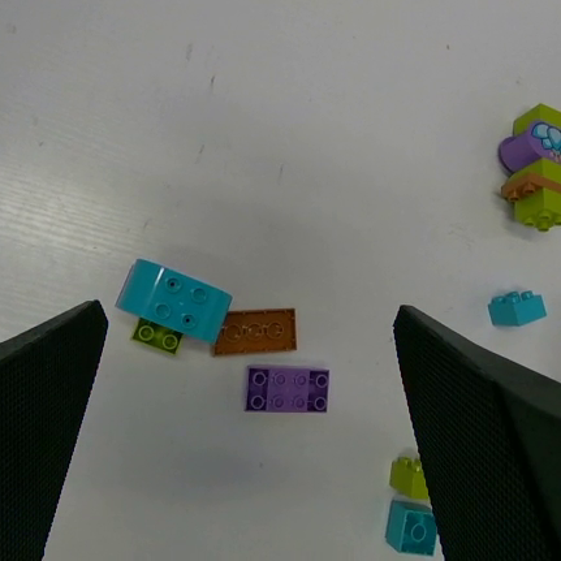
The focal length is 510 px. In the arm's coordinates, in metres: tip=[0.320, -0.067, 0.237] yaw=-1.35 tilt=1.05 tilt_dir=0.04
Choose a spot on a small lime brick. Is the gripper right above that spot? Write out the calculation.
Small lime brick: at (543, 112)
Going straight down, the gripper lands at: (177, 317)
Gap right in the image: about 0.315 m
Gap up in the image: about 0.183 m
Image right, in the arm's axes = (cos(yaw), sin(yaw)) = (cos(-1.35), sin(-1.35)) = (0.219, -0.976)
Image up, in the arm's axes = (-sin(yaw), cos(yaw)) = (0.976, 0.219)
Move = gap right * image right + gap up * image up = 0.315 * (0.219, -0.976) + 0.183 * (0.976, 0.219) = (0.248, -0.267) m
Goal = tip + move = (0.320, -0.067) + (0.248, -0.267) = (0.568, -0.334) m
Length of the move = sqrt(0.248^2 + (-0.267)^2) = 0.364 m
Lined up (within 0.02 m)? 0.364 >= 0.02, so no
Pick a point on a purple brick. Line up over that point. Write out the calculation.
Purple brick: at (276, 388)
Going straight down, the gripper lands at: (177, 317)
Gap right in the image: about 0.080 m
Gap up in the image: about -0.049 m
Image right, in the arm's axes = (cos(yaw), sin(yaw)) = (cos(-1.35), sin(-1.35)) = (0.219, -0.976)
Image up, in the arm's axes = (-sin(yaw), cos(yaw)) = (0.976, 0.219)
Move = gap right * image right + gap up * image up = 0.080 * (0.219, -0.976) + (-0.049) * (0.976, 0.219) = (-0.030, -0.089) m
Goal = tip + move = (0.320, -0.067) + (-0.030, -0.089) = (0.290, -0.156) m
Length of the move = sqrt((-0.030)^2 + (-0.089)^2) = 0.094 m
Lined up before the move (within 0.02 m)? 0.094 >= 0.02, so no
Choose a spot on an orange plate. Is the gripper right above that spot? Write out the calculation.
Orange plate: at (257, 329)
Going straight down, the gripper lands at: (177, 317)
Gap right in the image: about 0.068 m
Gap up in the image: about -0.008 m
Image right, in the arm's axes = (cos(yaw), sin(yaw)) = (cos(-1.35), sin(-1.35)) = (0.219, -0.976)
Image up, in the arm's axes = (-sin(yaw), cos(yaw)) = (0.976, 0.219)
Move = gap right * image right + gap up * image up = 0.068 * (0.219, -0.976) + (-0.008) * (0.976, 0.219) = (0.007, -0.068) m
Goal = tip + move = (0.320, -0.067) + (0.007, -0.068) = (0.327, -0.135) m
Length of the move = sqrt(0.007^2 + (-0.068)^2) = 0.068 m
Lined up (within 0.02 m)? 0.068 >= 0.02, so no
